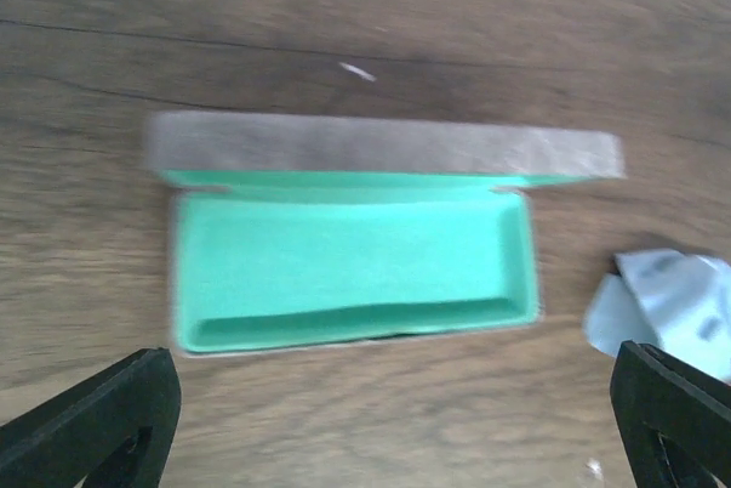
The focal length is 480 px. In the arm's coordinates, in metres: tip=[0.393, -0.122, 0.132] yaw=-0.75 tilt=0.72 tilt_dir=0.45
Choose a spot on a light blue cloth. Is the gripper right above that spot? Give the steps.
Light blue cloth: at (685, 305)
Where the gripper would land: (318, 344)
Offset right in the picture ≈ 0.170 m
Offset up in the picture ≈ 0.013 m
Picture right, in the arm's axes = (cos(yaw), sin(yaw)) = (cos(-0.75), sin(-0.75)) = (0.732, -0.682)
Picture up, in the arm's axes = (-sin(yaw), cos(yaw)) = (0.682, 0.732)
Move = offset right × picture right + offset up × picture up = 0.170 × (0.732, -0.682) + 0.013 × (0.682, 0.732) = (0.133, -0.106) m
New position = tip + move = (0.393, -0.122) + (0.133, -0.106) = (0.526, -0.228) m
Distance to move = √(0.133² + (-0.106)²) = 0.170 m
Lined up (within 0.02 m)? 0.170 ≥ 0.02, so no
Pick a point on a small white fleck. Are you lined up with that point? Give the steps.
Small white fleck: at (359, 72)
Where the gripper would land: (318, 344)
Offset right in the picture ≈ 0.019 m
Offset up in the picture ≈ 0.130 m
Picture right, in the arm's axes = (cos(yaw), sin(yaw)) = (cos(-0.75), sin(-0.75)) = (0.732, -0.682)
Picture up, in the arm's axes = (-sin(yaw), cos(yaw)) = (0.682, 0.732)
Move = offset right × picture right + offset up × picture up = 0.019 × (0.732, -0.682) + 0.130 × (0.682, 0.732) = (0.103, 0.082) m
New position = tip + move = (0.393, -0.122) + (0.103, 0.082) = (0.496, -0.040) m
Distance to move = √(0.103² + 0.082²) = 0.132 m
Lined up (within 0.02 m)? 0.132 ≥ 0.02, so no
